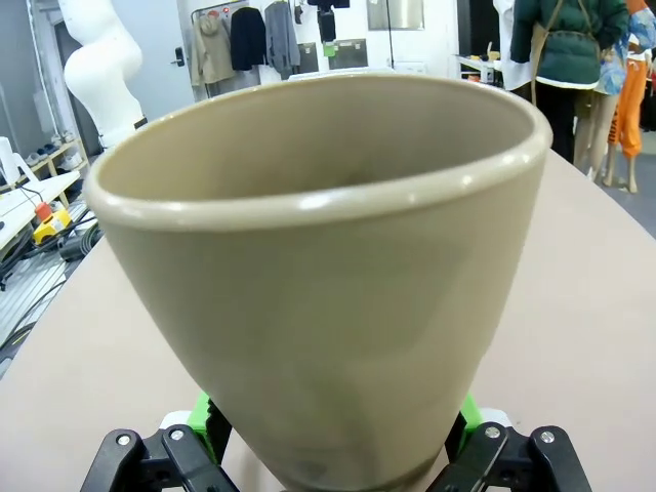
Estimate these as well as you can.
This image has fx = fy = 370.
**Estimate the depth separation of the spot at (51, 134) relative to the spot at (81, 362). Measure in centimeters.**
234.8 centimetres

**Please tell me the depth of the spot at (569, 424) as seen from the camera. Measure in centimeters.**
15.3 centimetres

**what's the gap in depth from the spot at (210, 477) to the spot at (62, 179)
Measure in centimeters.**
84.5 centimetres

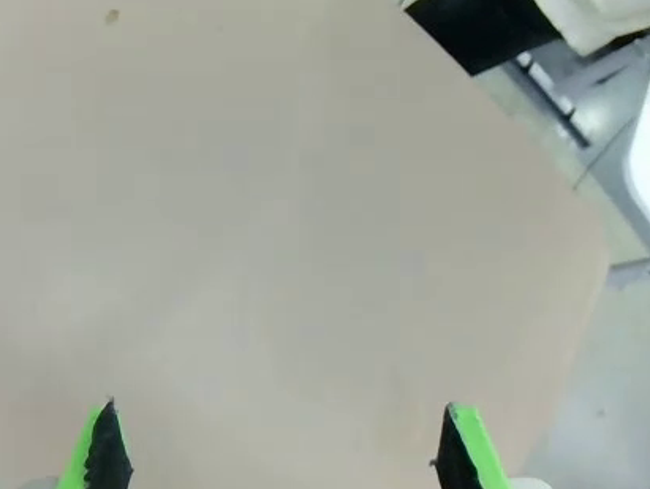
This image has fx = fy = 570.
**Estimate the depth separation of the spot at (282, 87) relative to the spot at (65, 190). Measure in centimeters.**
9.5 centimetres

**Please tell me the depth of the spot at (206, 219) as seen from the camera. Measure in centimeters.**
45.9 centimetres

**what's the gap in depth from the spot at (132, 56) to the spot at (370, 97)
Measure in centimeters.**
9.4 centimetres

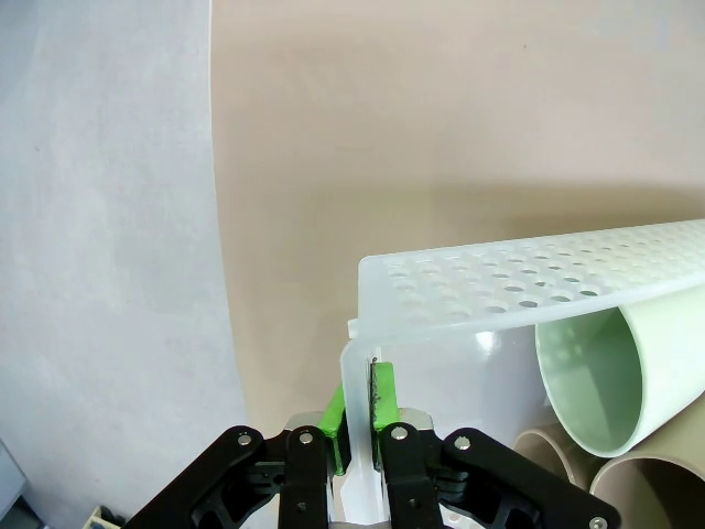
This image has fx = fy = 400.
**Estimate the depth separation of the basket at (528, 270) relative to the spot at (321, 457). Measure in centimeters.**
3.9 centimetres

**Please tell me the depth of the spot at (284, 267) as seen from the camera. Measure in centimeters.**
23.6 centimetres

